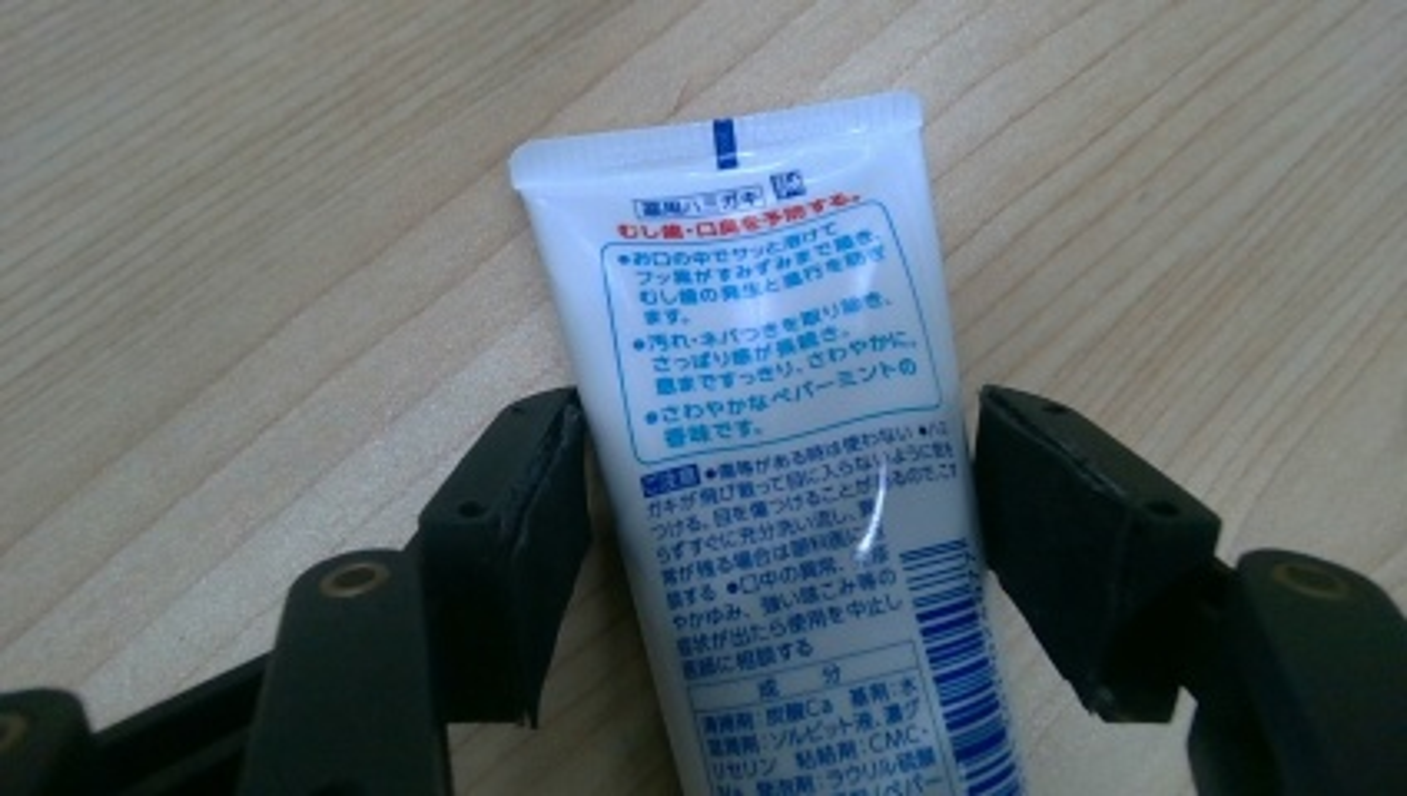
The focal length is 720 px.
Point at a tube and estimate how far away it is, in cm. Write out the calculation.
Position in the image: (781, 449)
Opposite edges: (607, 493), (965, 439)
Apparent size = √((965 − 607)² + (493 − 439)²) = 362 px
Real size ≈ 4.1 cm
Depth = focal length × real size ÷ apparent size = 720 × 4.1 ÷ 362 = 8.2 cm
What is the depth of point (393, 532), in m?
0.106
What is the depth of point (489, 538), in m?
0.064
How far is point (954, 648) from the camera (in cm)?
8.3
